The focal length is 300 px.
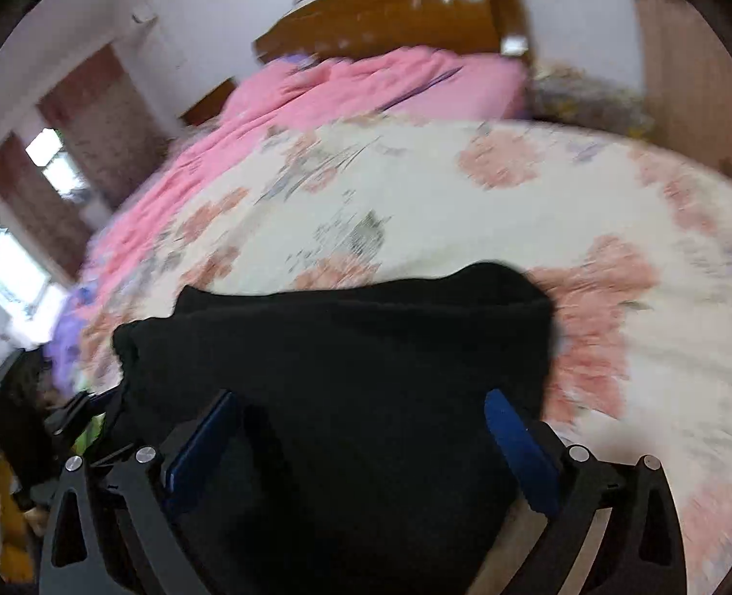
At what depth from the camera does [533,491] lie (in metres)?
0.062

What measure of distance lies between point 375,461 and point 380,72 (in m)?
1.246

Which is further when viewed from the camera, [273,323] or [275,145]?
[275,145]

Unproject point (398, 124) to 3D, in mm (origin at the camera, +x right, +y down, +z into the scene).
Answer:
(47, -252, 381)

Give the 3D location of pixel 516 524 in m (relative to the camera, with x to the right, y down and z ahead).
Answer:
(0.067, 0.098, 0.090)

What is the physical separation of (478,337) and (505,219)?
12.4cm

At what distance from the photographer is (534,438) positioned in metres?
0.071

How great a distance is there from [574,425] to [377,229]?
0.211 m

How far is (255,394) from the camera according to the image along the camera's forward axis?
0.131 metres

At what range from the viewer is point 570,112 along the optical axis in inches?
31.23

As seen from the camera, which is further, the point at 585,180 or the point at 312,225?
the point at 312,225

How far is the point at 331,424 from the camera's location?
117 mm

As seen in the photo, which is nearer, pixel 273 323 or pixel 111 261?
pixel 273 323

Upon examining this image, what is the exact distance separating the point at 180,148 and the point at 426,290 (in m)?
3.382

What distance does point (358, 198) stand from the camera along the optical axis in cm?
29.6

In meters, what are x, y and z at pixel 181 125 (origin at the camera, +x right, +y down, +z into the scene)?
(-2.302, -2.194, 2.770)

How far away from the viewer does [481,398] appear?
0.118 m

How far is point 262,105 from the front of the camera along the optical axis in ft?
3.317

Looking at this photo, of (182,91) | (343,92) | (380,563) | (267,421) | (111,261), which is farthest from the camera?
(182,91)

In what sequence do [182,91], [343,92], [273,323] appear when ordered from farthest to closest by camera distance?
[182,91] → [343,92] → [273,323]

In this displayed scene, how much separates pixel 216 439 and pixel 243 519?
1.82 inches

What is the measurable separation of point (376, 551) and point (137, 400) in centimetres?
18.4

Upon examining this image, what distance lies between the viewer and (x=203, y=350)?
0.515 ft
